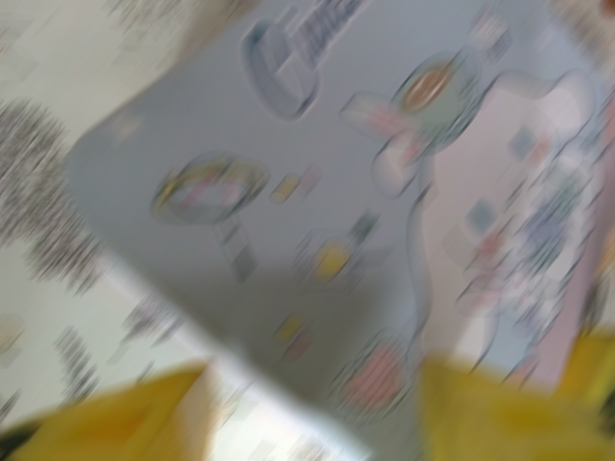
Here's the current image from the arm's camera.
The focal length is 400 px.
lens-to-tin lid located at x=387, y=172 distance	103 millimeters
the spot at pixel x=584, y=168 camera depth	138 millimeters
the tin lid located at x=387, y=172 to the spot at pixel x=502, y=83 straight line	61 millimeters
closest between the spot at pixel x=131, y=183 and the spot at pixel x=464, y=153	the spot at pixel x=131, y=183
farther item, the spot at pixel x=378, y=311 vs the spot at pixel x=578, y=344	the spot at pixel x=578, y=344
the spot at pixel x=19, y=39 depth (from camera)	147 millimeters
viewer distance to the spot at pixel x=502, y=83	130 millimeters
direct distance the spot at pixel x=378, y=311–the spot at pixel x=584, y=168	100 millimeters
